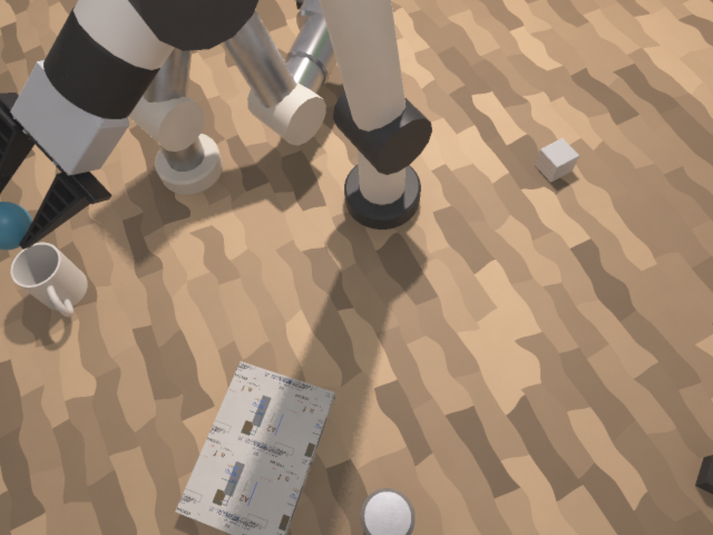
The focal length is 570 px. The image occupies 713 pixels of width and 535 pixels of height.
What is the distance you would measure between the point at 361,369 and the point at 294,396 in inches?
3.78

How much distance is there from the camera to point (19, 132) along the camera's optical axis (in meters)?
0.440

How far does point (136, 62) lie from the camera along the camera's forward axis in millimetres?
387

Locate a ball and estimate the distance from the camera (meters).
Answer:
(3, 225), 0.471 meters

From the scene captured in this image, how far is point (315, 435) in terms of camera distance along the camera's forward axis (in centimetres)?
70.2

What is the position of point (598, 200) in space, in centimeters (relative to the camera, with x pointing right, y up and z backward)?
(35.9, 10.0, -86.1)

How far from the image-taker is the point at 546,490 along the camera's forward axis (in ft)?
2.238

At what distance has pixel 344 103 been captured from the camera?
2.322 ft

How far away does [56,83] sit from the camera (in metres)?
0.390

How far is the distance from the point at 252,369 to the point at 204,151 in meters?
0.366

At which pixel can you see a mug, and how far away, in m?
[56,287], 0.767 m

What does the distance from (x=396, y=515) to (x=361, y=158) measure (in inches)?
17.23

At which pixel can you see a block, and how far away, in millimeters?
[556, 159], 850 millimeters

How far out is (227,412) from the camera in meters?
0.719

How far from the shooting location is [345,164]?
2.990ft

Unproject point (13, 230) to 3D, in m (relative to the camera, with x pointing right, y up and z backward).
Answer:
(-0.293, 0.032, -0.476)

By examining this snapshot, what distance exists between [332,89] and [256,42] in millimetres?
271

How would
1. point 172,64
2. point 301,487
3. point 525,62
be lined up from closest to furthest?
point 301,487, point 172,64, point 525,62

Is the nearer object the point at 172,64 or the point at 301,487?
the point at 301,487

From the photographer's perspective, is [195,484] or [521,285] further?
[521,285]
